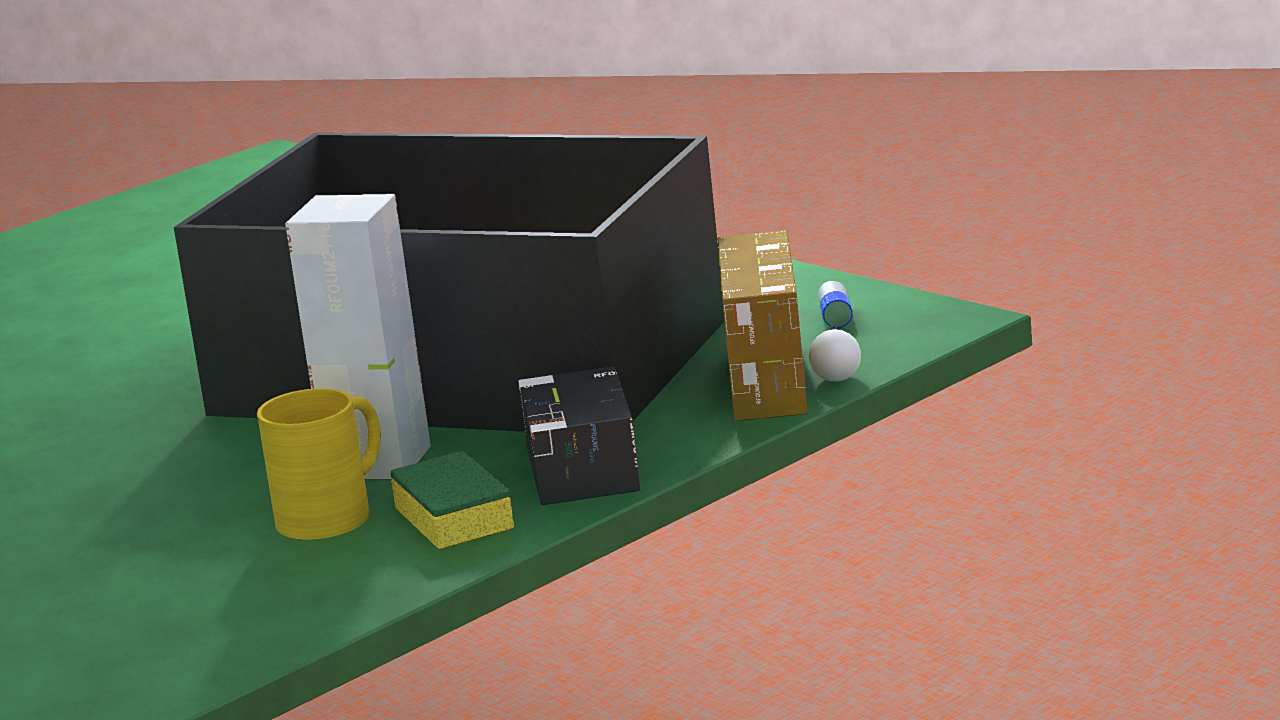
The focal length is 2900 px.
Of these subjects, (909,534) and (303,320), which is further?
(909,534)

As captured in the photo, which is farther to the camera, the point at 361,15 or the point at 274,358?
the point at 361,15

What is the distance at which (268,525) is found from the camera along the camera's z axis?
7.340 feet

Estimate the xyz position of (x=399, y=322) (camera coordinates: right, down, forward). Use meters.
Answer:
(-0.189, -0.030, 2.283)

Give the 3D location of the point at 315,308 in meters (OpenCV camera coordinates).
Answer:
(-0.252, -0.040, 2.256)

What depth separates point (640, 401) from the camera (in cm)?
237.1

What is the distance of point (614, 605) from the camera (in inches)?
145.21

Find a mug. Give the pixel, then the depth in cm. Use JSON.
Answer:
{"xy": [317, 461], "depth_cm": 218.2}

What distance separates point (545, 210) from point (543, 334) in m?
0.273

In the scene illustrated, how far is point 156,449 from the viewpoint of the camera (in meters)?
2.410

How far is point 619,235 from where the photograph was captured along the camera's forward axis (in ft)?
7.597

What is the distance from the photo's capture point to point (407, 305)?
2301 mm

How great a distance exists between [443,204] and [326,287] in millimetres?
374

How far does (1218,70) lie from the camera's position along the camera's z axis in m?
5.625

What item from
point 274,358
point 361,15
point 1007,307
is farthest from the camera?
point 361,15

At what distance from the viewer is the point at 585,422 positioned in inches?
86.64

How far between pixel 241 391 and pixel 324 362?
0.199 meters

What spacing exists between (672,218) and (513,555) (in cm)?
40.6
